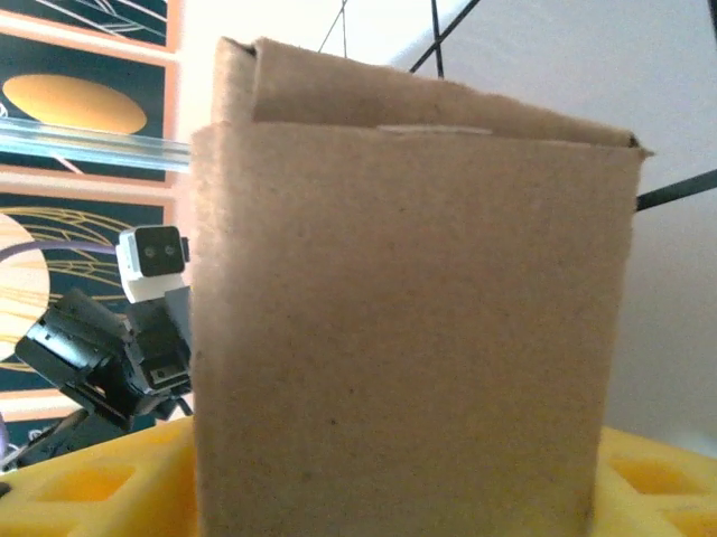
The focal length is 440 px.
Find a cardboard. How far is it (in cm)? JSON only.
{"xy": [407, 290], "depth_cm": 5.7}
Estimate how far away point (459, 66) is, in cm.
18.1
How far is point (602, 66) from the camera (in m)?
0.122
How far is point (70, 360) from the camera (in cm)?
34.8
